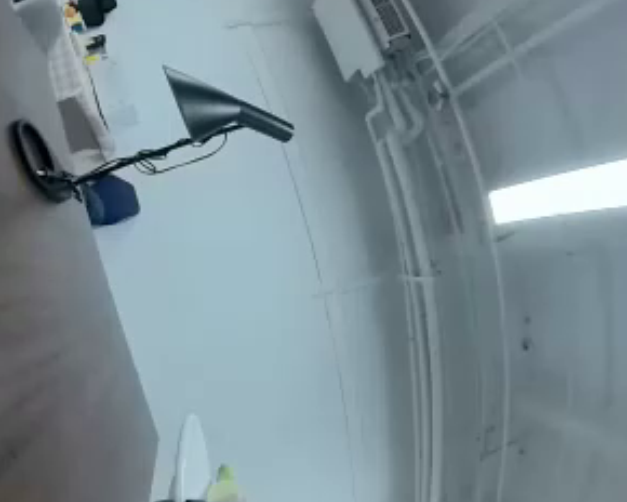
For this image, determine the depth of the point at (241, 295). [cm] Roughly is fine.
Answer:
267 centimeters.
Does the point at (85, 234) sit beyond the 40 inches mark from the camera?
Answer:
No.
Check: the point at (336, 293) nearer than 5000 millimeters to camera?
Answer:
Yes.
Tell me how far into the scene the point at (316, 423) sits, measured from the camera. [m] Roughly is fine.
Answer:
2.83 meters.
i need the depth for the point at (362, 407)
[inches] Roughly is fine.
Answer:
120 inches.
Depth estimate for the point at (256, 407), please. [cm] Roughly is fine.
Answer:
261 centimeters.
